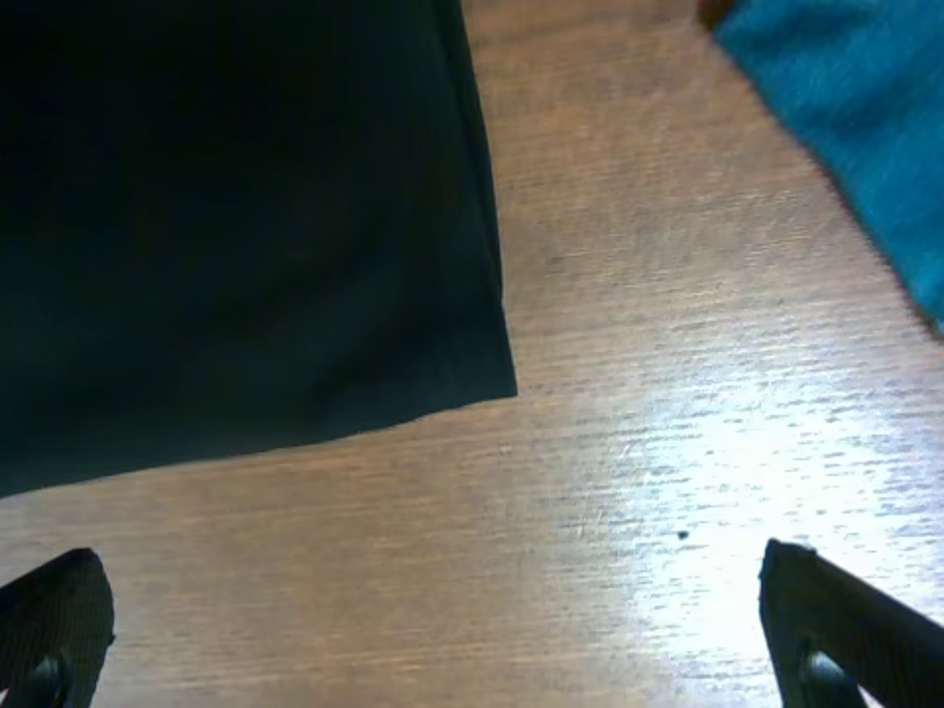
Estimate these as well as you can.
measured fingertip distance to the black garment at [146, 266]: 5in.
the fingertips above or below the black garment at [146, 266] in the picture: Below.
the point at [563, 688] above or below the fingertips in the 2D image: Below.
